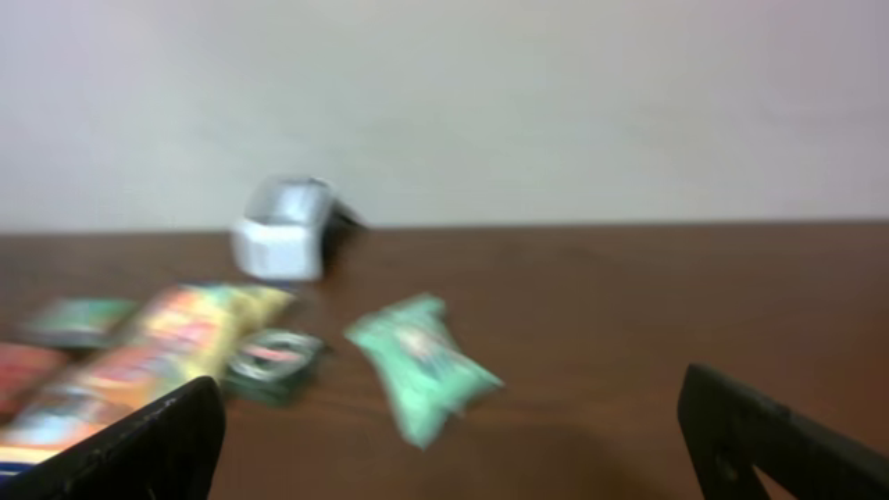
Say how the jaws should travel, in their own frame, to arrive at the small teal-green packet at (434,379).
0.006 meters to the left, then 0.151 meters down, then 0.185 meters forward.

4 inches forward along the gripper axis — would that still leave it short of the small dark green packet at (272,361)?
Yes.

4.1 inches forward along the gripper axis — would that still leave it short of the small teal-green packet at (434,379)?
Yes.

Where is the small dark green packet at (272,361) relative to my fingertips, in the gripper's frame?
0.137 meters to the left, then 0.164 meters down, then 0.220 meters forward.

